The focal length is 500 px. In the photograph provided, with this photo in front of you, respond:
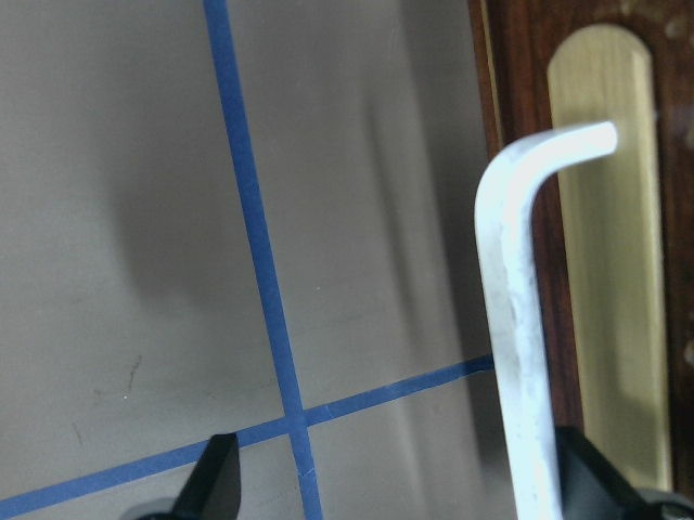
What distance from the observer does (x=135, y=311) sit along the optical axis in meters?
0.23

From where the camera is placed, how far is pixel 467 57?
0.27 m

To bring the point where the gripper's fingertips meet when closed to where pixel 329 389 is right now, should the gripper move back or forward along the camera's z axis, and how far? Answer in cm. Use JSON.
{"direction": "forward", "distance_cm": 11.4}

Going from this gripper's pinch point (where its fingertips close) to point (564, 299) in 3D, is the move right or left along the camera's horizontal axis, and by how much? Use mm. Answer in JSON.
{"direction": "right", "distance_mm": 59}

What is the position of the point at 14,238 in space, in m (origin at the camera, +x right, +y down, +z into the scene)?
(-0.143, -0.010, 0.214)

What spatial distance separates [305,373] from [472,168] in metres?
0.14

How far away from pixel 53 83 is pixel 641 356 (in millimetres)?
241

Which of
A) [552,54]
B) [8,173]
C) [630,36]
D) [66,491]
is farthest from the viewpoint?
[66,491]

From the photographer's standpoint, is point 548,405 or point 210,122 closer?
point 548,405

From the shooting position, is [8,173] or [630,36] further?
[8,173]

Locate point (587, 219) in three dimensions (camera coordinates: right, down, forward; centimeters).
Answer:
(7.1, -1.3, 15.1)

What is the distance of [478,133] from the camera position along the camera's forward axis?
0.909 ft

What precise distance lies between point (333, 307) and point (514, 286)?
0.15 metres

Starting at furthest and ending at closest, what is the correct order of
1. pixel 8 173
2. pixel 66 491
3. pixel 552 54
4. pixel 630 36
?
1. pixel 66 491
2. pixel 8 173
3. pixel 552 54
4. pixel 630 36

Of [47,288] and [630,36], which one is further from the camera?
[47,288]

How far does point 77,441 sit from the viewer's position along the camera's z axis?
23.6cm

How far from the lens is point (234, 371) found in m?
0.26

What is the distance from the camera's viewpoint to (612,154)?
0.14 metres

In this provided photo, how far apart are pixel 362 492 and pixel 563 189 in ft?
0.71

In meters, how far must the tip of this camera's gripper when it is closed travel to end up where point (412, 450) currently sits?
0.15

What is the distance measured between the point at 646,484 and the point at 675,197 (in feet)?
0.29

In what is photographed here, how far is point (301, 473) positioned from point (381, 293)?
109mm

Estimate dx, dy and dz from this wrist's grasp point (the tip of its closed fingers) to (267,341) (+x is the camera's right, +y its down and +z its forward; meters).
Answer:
(-0.055, -0.016, 0.098)

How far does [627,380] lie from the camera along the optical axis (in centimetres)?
15.2

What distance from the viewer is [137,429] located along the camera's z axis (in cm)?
24.5

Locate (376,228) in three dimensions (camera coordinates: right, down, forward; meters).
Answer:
(0.014, -0.018, 0.267)

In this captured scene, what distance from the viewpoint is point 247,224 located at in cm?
24.5
